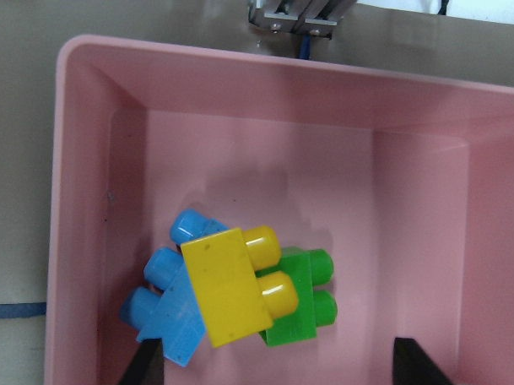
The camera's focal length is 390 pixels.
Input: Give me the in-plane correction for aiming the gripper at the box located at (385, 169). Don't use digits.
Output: Ten centimetres to the right / seven centimetres up
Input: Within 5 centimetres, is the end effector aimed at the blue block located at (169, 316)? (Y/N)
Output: N
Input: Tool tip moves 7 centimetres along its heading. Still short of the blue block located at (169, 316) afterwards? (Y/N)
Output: Y
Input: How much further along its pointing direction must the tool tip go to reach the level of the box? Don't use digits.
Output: Eighteen centimetres
